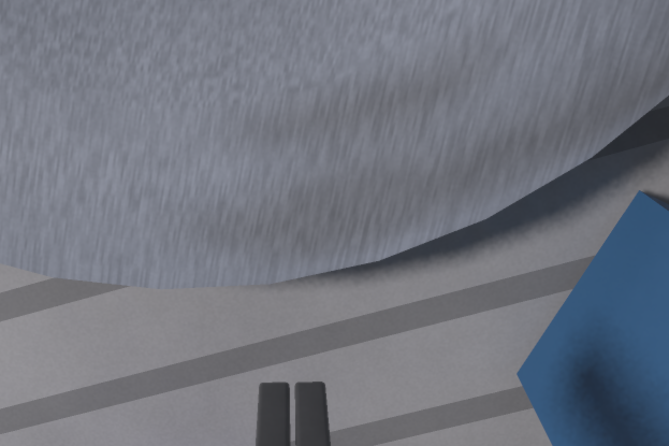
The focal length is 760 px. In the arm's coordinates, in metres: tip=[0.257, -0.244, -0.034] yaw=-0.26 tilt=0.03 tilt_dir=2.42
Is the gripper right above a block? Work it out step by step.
Block: at (650, 370)
Spot straight below the gripper: (297, 254)
Gap right in the picture ≈ 0.055 m
Gap up in the picture ≈ -0.006 m
Picture right, in the arm's axes = (cos(yaw), sin(yaw)) = (cos(-0.26), sin(-0.26)) = (0.966, -0.257)
Picture up, in the arm's axes = (-sin(yaw), cos(yaw)) = (0.257, 0.966)
Move = gap right × picture right + gap up × picture up = 0.055 × (0.966, -0.257) + (-0.006) × (0.257, 0.966) = (0.052, -0.020) m
New position = tip + move = (0.257, -0.244) + (0.052, -0.020) = (0.309, -0.264) m
Distance to move = √(0.052² + (-0.020)²) = 0.056 m
Lined up (within 0.02 m)? 0.056 ≥ 0.02, so no
